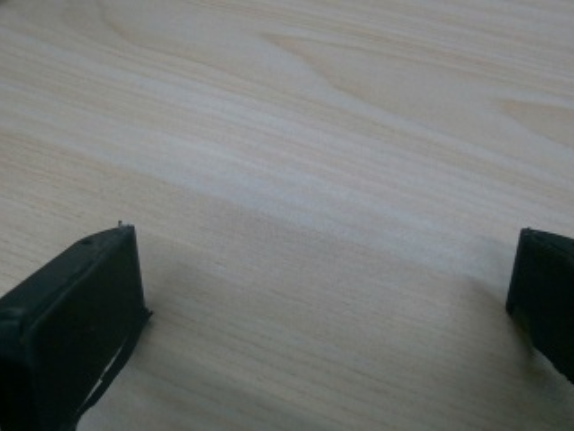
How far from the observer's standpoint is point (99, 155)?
121 millimetres

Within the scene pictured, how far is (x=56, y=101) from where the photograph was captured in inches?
5.15

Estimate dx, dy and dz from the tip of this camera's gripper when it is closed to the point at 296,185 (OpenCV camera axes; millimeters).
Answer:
(-7, -15, 3)

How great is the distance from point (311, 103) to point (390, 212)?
46 millimetres

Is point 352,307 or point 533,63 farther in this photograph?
point 533,63

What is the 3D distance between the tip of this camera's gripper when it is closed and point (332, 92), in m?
0.052

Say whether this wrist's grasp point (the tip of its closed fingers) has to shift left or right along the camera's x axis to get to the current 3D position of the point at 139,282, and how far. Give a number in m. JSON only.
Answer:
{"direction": "left", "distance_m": 0.041}

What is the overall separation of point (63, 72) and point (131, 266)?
9.7cm

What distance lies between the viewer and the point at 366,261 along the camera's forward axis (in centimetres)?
10.4

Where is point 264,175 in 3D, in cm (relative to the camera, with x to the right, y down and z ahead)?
(-0.7, -1.2, 11.7)

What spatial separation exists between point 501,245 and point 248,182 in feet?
0.239

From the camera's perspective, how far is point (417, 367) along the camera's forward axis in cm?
9.2

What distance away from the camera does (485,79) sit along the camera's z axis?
0.440ft

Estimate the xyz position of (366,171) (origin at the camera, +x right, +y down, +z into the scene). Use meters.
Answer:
(0.024, -0.013, 0.117)

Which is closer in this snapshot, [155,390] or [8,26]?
[155,390]

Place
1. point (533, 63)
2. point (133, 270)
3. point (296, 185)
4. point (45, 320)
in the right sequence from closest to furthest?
point (45, 320)
point (133, 270)
point (296, 185)
point (533, 63)

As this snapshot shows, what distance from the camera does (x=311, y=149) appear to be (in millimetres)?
121

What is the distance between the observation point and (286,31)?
0.146 m

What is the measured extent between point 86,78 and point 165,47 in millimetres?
30

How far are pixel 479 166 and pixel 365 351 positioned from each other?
0.067 meters

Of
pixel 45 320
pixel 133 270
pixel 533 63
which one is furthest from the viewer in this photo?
pixel 533 63

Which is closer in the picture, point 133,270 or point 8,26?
point 133,270

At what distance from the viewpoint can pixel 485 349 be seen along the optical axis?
0.093 metres

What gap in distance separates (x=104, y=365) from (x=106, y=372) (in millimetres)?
22

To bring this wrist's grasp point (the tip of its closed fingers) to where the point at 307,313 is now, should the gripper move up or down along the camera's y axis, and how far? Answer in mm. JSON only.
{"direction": "down", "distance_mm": 18}

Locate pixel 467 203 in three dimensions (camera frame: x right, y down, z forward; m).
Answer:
(0.052, -0.003, 0.112)

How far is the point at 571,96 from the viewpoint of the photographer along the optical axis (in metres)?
0.131
